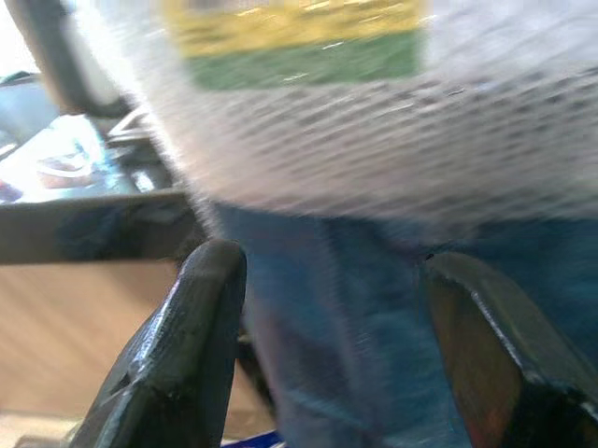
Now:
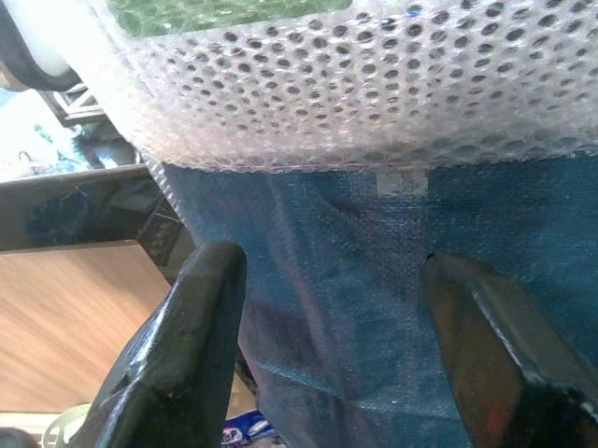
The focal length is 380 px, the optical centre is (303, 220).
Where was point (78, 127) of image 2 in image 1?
[118, 149]
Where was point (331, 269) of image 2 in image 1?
[370, 308]
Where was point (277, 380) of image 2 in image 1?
[303, 409]
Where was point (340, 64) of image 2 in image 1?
[399, 124]
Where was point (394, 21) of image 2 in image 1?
[462, 89]
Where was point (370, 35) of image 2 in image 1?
[433, 101]
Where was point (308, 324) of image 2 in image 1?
[342, 358]
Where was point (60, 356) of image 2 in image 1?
[83, 363]
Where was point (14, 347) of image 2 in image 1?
[41, 352]
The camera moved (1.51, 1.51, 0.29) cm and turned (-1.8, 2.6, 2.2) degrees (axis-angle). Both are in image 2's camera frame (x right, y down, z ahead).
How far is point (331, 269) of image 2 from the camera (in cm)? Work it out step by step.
Same point in image 1: (370, 308)
Lens distortion: small
With the camera's turn undone = (370, 308) rotated by (1.8, -2.6, -2.2) degrees = (355, 293)
Disparity in x = 355 − 331 = 24 px
Pixels from centre = 355 − 303 = 52 px
Depth = (focal length × move right − pixels from centre × move ahead) ÷ disparity = (380 × 1.51 − 52 × 0.29) ÷ 24 = (573.8 − 15.08) ÷ 24 = 558.72 ÷ 24 = 23.3 cm
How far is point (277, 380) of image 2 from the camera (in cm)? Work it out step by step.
Same point in image 1: (303, 409)
Lens distortion: small
With the camera's turn undone = (303, 409) rotated by (1.8, -2.6, -2.2) degrees = (293, 395)
Disparity in x = 293 − 277 = 16 px
Pixels from centre = 293 − 303 = -10 px
Depth = (focal length × move right − pixels from centre × move ahead) ÷ disparity = (380 × 1.51 − (-10) × 0.29) ÷ 16 = (573.8 − (-2.9)) ÷ 16 = 576.7 ÷ 16 = 36.0 cm
